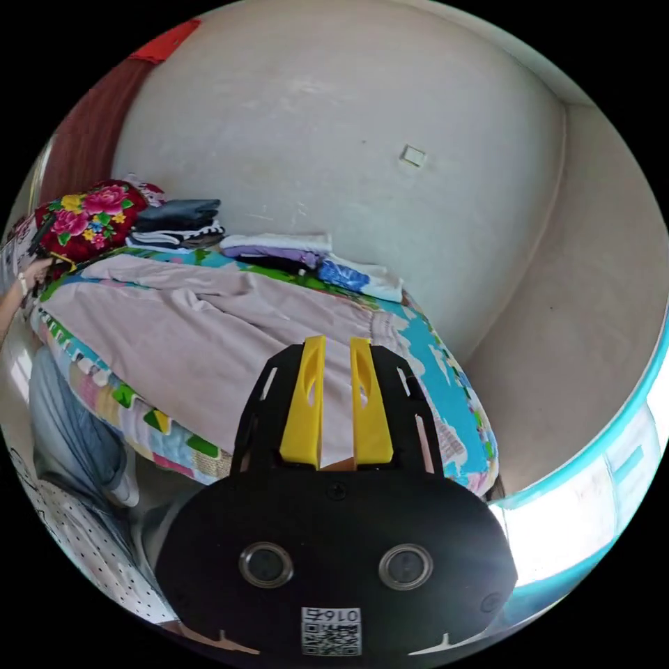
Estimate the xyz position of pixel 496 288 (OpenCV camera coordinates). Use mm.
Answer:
(1450, -484, 1396)

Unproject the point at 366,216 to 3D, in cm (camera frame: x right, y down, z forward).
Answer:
(20.0, -83.0, 114.6)

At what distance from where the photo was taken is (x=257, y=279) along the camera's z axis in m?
0.710

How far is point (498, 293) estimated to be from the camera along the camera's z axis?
4.680 feet

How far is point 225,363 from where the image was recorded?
38.1 cm

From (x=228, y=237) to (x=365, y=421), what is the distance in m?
1.164

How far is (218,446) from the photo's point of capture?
10.20 inches

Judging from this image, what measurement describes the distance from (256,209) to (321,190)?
1.486 feet

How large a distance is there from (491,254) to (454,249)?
38.6cm

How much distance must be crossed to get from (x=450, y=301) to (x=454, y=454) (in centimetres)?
146.2

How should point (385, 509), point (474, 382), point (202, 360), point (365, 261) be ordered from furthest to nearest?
point (474, 382) > point (365, 261) > point (202, 360) > point (385, 509)

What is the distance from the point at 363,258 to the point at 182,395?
132.7 centimetres

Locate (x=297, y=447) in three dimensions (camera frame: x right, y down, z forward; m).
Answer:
(-0.013, 0.037, 0.061)

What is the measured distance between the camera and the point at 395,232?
3.954 feet

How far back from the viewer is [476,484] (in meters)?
0.362

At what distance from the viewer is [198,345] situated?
0.389 metres

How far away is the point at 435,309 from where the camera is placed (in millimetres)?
1553

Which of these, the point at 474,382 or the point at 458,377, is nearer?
the point at 458,377

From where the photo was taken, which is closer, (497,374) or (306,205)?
(306,205)

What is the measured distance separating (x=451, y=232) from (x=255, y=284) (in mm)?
1385

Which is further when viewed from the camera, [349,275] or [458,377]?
[349,275]

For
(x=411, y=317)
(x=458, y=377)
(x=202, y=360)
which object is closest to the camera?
(x=202, y=360)

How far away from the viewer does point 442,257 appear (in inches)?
50.93
